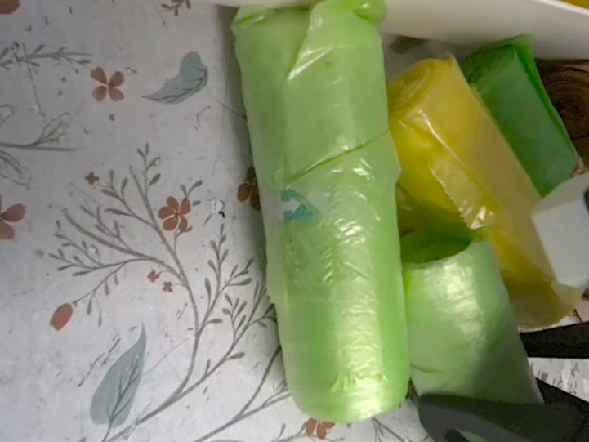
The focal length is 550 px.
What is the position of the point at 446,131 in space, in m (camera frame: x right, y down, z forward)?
(0.062, -0.035, 0.220)

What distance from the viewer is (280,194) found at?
0.20 m

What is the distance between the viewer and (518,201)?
9.67 inches

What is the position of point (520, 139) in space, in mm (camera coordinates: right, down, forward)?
(109, -37, 261)

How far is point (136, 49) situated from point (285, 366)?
0.12 meters

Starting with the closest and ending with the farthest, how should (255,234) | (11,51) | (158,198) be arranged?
1. (11,51)
2. (158,198)
3. (255,234)

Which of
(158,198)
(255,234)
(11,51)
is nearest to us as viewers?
(11,51)

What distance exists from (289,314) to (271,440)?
57 millimetres

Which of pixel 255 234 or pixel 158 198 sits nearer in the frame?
pixel 158 198

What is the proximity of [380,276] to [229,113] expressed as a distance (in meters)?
0.08

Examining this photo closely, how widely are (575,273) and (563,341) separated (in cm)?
7.1

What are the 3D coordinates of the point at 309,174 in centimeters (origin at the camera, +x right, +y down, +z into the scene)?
(0.5, -1.6, 19.4)

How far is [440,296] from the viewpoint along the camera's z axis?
21.5 centimetres

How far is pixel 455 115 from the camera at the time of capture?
0.732 ft

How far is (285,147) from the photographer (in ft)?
0.64

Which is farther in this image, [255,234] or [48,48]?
[255,234]

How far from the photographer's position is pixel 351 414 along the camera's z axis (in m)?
0.20

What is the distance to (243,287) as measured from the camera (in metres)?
0.22

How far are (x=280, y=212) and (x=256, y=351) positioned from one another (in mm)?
58

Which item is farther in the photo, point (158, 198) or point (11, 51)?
point (158, 198)

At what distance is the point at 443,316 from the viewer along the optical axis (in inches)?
8.58

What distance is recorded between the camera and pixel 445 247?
0.734 feet

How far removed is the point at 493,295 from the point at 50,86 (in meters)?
0.18
